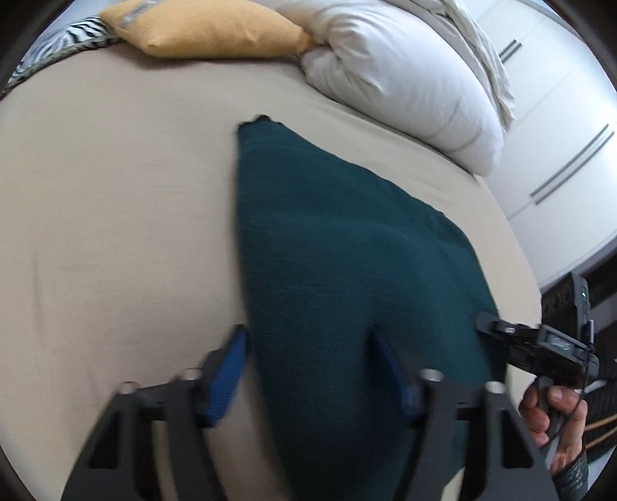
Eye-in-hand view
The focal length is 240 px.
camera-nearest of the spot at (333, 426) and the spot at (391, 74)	the spot at (333, 426)
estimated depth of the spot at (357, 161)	24 cm
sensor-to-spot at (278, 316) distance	11 cm
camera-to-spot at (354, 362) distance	11 cm
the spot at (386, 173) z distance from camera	26 cm
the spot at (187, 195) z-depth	13 cm
